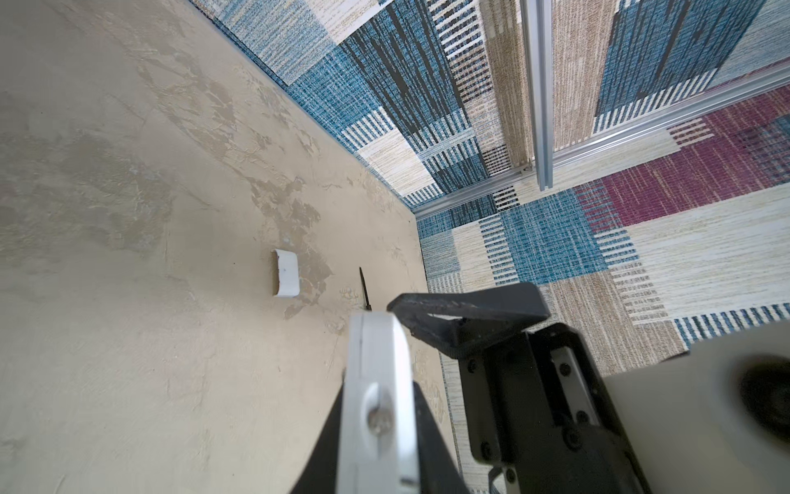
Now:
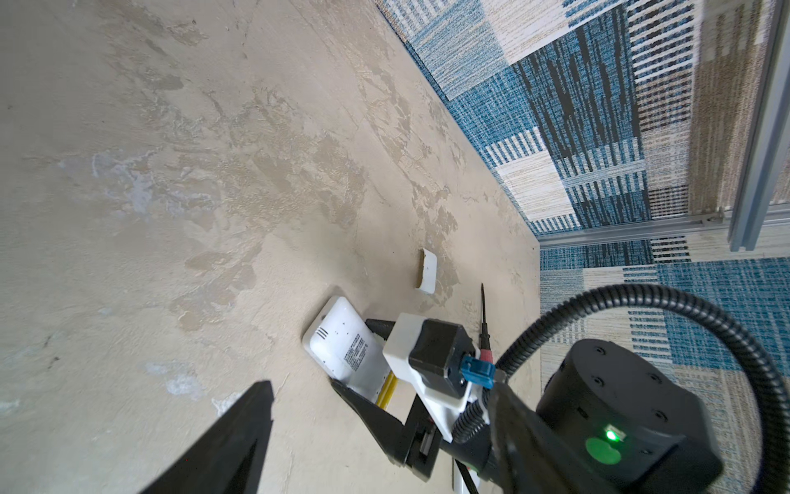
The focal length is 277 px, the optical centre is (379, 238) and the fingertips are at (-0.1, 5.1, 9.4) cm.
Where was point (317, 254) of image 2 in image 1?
[93, 296]
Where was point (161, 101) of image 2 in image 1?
out of view
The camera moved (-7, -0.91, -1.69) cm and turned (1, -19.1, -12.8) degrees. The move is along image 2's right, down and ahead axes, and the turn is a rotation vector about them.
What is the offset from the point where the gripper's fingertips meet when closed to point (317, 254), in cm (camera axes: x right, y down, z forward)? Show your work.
Same point in image 1: (93, 296)
Lens distortion: small
Corrected for the turn = (93, 296) rotated by (-1, 19.1, 12.8) degrees = (234, 246)
Shift in x = 234 - 317 = -83 px
Pixels from centre = 234 - 379 = -145 px
Depth = (focal length * move right - pixels from centre * move ahead) / shift = (277 * (-7) - (-145) * (-1.69)) / (-83) = (-1939 - 245.05) / (-83) = -2184.05 / (-83) = 26.3 cm
Right of the camera = (x - centre x) * depth / focal length = (317 - 379) * 26.3 / 277 = -5.9 cm
Down from the camera = (y - centre y) * depth / focal length = (254 - 238) * 26.3 / 277 = 1.5 cm
From the fingertips = (right, down, depth) - fingertips = (-5.9, 1.5, 26.3) - (-0.1, 5.1, 9.4) = (-5.8, -3.6, 16.9) cm
Between the fingers? no
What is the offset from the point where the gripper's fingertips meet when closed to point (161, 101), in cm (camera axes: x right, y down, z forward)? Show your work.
Same point in image 1: out of view, so can't triangulate
Depth by eye: about 19.0 cm
Right of the camera: about -15.0 cm
Down from the camera: about -8.8 cm
From the fingertips = (right, down, depth) - fingertips = (-15.0, -8.8, 19.0) - (-0.1, 5.1, 9.4) = (-14.9, -13.9, 9.6) cm
Between the fingers? no
